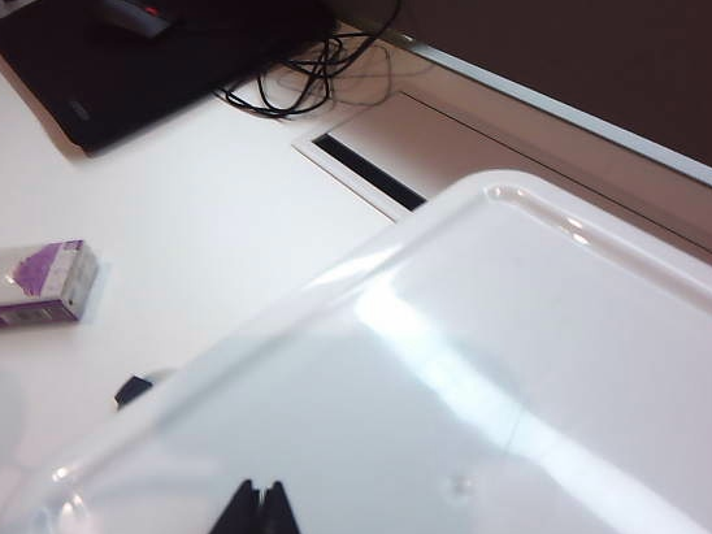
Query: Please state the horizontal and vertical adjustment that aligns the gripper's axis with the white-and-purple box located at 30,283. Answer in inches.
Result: Left 7.1 in and down 4.7 in
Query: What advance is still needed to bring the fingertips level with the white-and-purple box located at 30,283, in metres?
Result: 0.252 m
